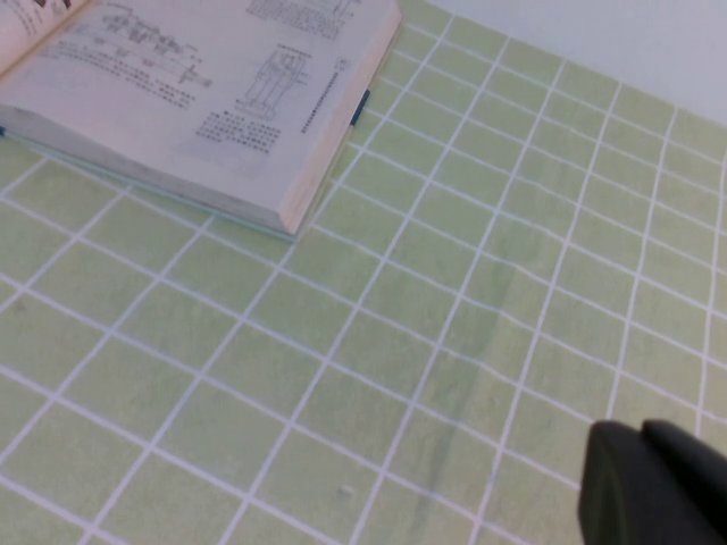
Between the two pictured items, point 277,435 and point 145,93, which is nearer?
point 277,435

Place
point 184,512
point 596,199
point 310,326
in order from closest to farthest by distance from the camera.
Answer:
point 184,512 → point 310,326 → point 596,199

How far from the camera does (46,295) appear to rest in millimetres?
339

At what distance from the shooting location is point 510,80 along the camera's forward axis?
0.545 metres

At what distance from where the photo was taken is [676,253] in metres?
0.469

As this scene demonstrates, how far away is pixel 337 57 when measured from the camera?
0.482 meters

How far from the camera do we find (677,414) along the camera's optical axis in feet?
1.278

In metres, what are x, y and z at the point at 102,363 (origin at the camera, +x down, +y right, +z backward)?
(0.036, -0.121, -0.326)

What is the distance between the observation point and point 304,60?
46.8 centimetres

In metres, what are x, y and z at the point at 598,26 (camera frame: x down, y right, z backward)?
(-0.208, 0.189, -0.553)

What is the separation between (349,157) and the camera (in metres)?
0.451

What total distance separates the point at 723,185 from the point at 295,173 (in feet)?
1.100

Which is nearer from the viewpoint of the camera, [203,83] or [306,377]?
[306,377]

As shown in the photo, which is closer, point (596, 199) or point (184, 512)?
point (184, 512)

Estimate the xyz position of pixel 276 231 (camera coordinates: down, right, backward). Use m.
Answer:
(-0.032, -0.048, -0.395)

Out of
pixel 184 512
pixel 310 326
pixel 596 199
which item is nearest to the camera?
pixel 184 512

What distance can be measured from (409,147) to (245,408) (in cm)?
22.7

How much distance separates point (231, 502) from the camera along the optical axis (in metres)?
0.304

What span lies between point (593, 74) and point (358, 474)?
0.413 meters

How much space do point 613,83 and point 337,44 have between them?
0.241m

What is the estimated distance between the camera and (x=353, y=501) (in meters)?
0.316

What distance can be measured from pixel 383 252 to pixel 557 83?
25.1cm

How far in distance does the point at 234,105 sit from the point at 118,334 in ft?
0.540
